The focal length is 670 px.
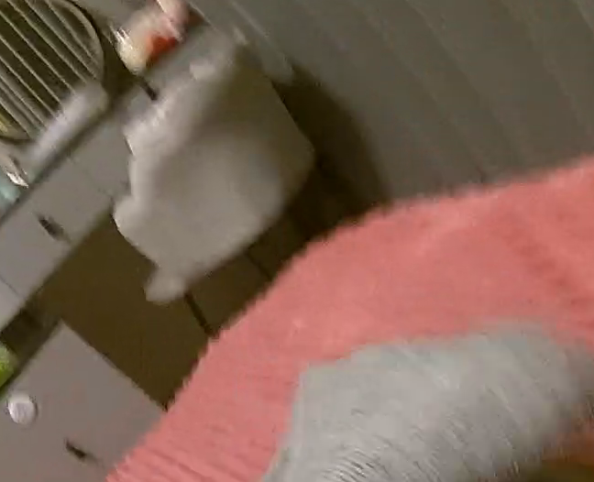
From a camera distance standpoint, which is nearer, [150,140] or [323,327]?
[323,327]

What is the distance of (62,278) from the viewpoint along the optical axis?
153.6 cm

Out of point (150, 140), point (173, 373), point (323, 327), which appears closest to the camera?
point (323, 327)

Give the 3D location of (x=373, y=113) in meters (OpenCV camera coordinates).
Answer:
(0.182, -0.310, 1.620)

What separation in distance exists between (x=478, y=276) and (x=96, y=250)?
1.31 meters

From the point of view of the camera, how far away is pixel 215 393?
1.841 ft

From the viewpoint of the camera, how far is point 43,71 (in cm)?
187.1

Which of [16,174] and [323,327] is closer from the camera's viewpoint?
[323,327]

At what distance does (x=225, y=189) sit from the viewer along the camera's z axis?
142.5cm

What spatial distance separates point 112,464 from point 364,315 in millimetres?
1196

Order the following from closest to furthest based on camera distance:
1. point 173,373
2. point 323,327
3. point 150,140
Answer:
1. point 323,327
2. point 150,140
3. point 173,373

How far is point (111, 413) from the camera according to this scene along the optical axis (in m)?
1.49

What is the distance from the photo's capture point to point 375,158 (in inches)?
69.62

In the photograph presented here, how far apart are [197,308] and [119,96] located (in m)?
0.57

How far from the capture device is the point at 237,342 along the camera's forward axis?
0.60 metres

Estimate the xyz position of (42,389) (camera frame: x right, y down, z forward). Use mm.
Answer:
(-571, 320, 1425)

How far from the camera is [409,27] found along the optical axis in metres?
1.31

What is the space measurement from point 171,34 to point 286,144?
59.8 centimetres

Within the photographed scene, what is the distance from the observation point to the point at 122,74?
1.83 meters

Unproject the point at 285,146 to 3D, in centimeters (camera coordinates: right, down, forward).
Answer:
(-2.5, -21.4, 152.5)

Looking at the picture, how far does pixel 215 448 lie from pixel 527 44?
3.045ft

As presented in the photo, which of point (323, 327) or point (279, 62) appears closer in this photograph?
point (323, 327)

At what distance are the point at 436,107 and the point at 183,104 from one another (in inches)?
21.02
